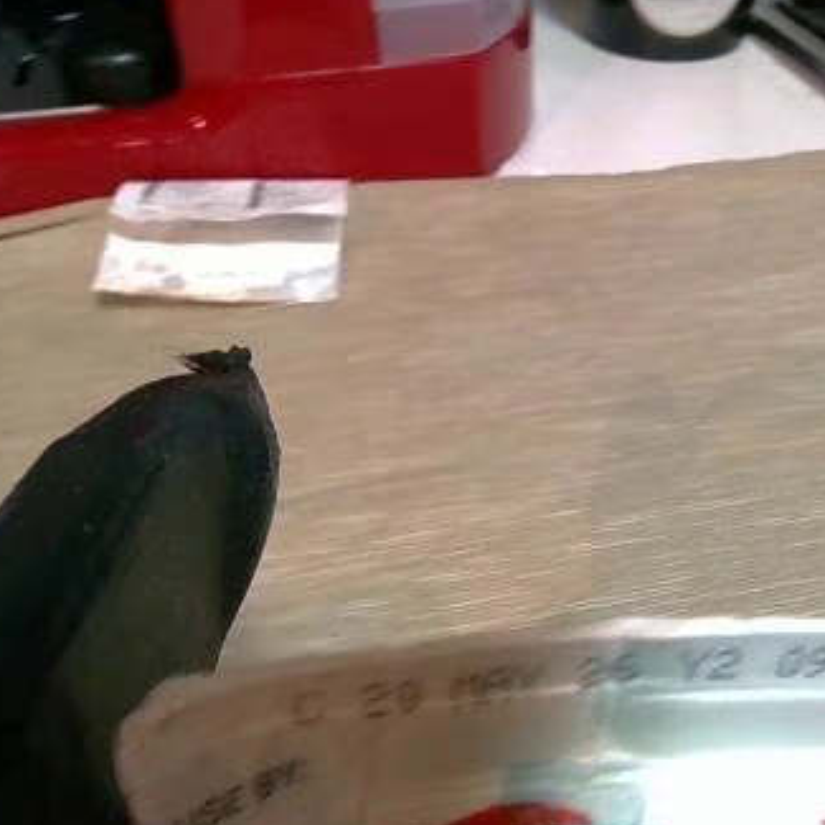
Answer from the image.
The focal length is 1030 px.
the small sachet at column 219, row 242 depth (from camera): 32.5 cm
